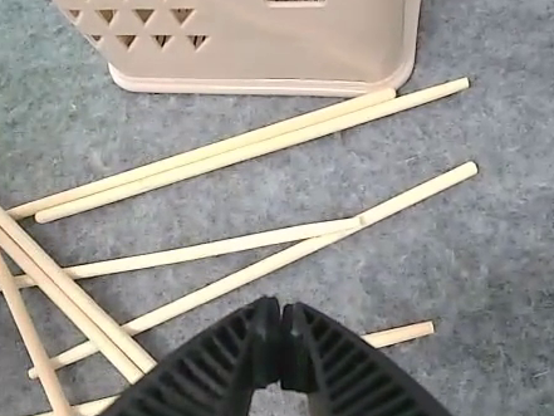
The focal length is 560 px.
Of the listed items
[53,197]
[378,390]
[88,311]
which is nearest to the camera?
[378,390]

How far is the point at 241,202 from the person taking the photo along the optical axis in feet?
0.789

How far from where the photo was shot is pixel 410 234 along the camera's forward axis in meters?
0.217

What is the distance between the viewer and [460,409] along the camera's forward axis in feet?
0.622

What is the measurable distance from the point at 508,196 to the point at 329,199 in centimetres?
7.0

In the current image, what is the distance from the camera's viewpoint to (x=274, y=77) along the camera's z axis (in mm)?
248

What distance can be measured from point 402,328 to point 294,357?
0.303 feet

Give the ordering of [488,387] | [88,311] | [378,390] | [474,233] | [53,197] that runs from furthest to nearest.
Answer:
[53,197] > [88,311] > [474,233] > [488,387] > [378,390]

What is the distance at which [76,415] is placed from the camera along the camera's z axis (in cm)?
22.2

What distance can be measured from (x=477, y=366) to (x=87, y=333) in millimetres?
150

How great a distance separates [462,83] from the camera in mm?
232

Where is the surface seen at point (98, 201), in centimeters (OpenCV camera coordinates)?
(-7.7, -0.3, 25.4)

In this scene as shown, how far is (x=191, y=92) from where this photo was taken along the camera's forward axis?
0.870ft

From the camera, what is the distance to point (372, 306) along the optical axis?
0.210 metres

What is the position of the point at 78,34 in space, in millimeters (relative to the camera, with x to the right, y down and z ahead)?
(-99, -87, 299)

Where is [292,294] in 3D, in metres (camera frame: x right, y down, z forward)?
(0.006, 0.034, 0.220)

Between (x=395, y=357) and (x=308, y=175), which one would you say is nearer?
(x=395, y=357)

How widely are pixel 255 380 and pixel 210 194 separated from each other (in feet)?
0.451

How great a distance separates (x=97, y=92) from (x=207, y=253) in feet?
0.344

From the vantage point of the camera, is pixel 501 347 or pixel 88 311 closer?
pixel 501 347

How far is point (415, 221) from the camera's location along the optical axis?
0.218 metres

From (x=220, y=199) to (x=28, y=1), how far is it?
167 mm
